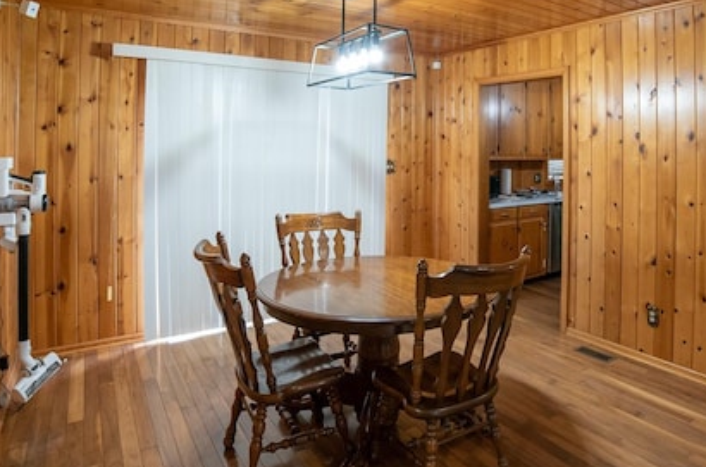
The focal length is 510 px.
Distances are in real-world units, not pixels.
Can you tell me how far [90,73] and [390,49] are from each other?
89.8 inches

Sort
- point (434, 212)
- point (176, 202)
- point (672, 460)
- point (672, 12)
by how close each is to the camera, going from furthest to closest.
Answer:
point (434, 212)
point (176, 202)
point (672, 12)
point (672, 460)

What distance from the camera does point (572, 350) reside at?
3.39m

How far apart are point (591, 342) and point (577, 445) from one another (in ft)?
4.53

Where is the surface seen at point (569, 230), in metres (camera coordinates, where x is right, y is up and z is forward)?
(1.61, 0.03, 3.60)

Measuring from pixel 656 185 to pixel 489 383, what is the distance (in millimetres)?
1900

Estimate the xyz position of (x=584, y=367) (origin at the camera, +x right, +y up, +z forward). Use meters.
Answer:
(1.48, -0.85, 3.11)

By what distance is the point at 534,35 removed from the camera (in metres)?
3.71

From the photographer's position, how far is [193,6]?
11.0 ft

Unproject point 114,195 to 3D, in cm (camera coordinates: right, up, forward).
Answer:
(-159, 27, 376)

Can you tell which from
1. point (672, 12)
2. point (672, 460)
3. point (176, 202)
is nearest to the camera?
point (672, 460)

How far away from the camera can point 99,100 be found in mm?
3640

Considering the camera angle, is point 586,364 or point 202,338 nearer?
point 586,364

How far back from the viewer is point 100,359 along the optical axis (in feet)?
11.9

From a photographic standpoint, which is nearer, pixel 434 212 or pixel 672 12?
pixel 672 12

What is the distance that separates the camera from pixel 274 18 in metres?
3.59

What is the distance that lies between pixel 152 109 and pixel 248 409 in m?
2.31

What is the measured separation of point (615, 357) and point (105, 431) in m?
2.96

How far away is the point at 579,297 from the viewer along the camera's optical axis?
3.58m

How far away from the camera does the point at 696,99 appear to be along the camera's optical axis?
8.97 feet

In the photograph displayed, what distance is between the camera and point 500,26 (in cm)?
359

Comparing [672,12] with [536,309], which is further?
[536,309]

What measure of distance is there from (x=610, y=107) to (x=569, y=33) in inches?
26.0
